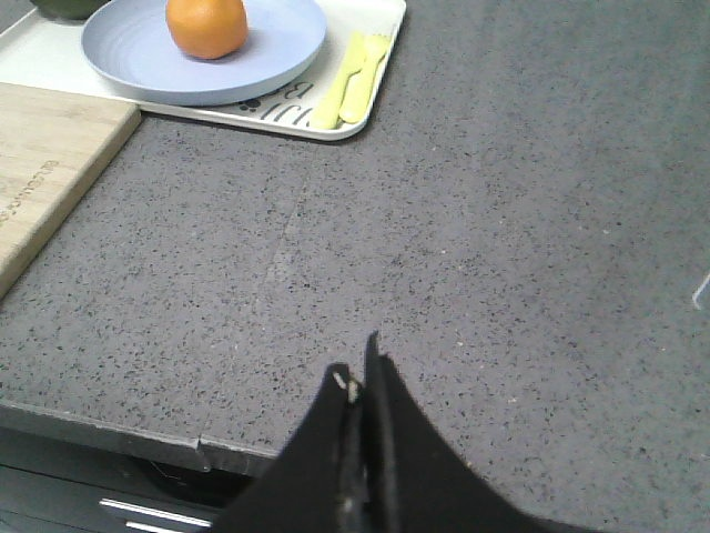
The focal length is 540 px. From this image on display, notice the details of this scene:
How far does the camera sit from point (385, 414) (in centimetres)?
8.9

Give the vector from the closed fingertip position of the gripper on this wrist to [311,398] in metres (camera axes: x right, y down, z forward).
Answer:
(-0.026, 0.049, 0.191)

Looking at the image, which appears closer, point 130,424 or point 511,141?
point 130,424

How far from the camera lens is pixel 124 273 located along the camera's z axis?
366mm

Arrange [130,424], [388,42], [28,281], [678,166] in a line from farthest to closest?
[388,42] → [678,166] → [28,281] → [130,424]

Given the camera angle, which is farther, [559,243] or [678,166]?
[678,166]

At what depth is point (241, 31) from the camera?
1.676 ft

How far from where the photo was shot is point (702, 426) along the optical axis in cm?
30.1

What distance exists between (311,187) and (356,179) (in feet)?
0.119

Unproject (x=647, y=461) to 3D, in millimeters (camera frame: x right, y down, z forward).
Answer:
(155, 108, 288)

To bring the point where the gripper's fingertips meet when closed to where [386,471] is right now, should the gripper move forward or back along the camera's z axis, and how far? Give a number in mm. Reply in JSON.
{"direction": "back", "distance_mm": 42}

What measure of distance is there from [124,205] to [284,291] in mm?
148

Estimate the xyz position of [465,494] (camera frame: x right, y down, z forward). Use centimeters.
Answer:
(1.4, 3.0, 6.8)

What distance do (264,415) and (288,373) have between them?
2.8 cm

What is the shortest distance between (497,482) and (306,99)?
1.155 ft

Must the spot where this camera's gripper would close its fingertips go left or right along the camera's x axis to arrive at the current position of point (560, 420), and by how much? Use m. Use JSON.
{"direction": "right", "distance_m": 0.112}

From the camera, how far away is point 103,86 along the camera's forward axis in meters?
0.508

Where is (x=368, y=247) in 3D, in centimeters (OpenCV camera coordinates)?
(1.2, -0.5, 38.1)

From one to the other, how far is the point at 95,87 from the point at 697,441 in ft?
1.754

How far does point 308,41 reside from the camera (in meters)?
0.535

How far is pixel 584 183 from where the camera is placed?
0.429 meters

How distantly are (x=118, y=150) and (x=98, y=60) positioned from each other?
0.346 ft

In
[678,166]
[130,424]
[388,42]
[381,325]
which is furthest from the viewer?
[388,42]

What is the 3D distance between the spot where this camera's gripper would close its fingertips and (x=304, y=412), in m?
0.196

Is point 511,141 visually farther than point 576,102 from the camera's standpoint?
No

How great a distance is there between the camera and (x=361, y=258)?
0.374 meters

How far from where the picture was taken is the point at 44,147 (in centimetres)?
43.3
